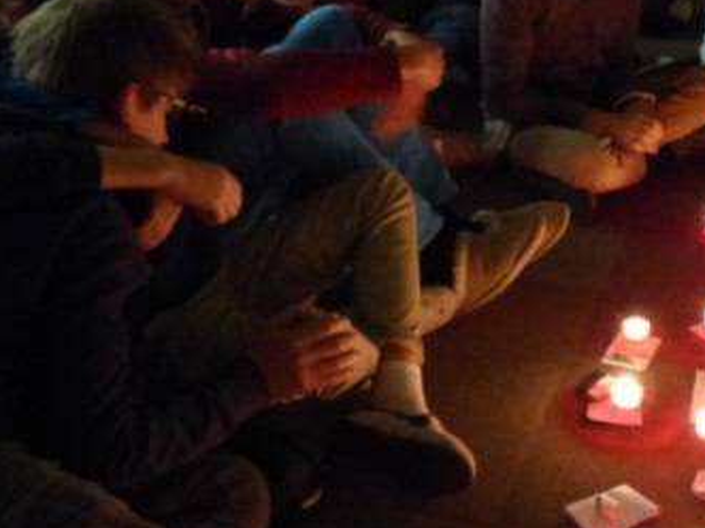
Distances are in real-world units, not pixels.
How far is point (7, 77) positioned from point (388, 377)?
895mm

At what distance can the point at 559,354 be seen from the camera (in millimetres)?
2541

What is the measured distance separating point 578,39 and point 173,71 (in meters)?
1.79

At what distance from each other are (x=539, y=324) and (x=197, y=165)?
3.31ft

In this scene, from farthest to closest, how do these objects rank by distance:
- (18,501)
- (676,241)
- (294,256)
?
(676,241)
(294,256)
(18,501)

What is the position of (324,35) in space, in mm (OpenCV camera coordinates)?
(-57, -497, 2570)

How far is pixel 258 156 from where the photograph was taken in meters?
2.48

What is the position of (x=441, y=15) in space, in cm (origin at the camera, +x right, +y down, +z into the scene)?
(30, -84, 395)

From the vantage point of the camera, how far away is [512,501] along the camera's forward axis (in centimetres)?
210

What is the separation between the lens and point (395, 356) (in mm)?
2322

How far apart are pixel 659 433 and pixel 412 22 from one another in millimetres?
2183

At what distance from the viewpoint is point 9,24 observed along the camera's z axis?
2421mm

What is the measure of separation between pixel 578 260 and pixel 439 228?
0.48m

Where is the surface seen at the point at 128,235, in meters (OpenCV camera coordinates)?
(-0.31, -0.04, 1.67)

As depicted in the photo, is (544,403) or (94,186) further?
(544,403)

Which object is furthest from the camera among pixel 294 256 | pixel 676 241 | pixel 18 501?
pixel 676 241

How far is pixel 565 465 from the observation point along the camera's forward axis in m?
2.19

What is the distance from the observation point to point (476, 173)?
137 inches

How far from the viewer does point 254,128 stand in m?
2.44

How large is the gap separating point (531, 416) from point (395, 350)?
1.01ft

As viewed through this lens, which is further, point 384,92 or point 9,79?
point 384,92

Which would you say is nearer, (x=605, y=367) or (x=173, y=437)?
(x=173, y=437)

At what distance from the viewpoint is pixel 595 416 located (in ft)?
7.53
